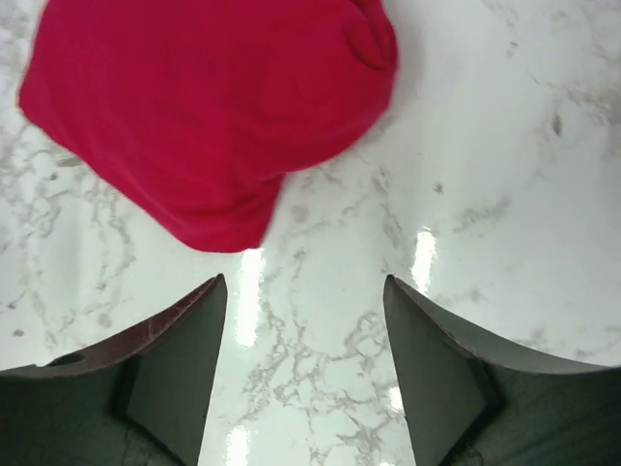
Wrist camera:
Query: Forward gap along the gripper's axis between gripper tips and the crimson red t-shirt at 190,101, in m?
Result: 0.125 metres.
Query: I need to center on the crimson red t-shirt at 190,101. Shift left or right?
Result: Left.
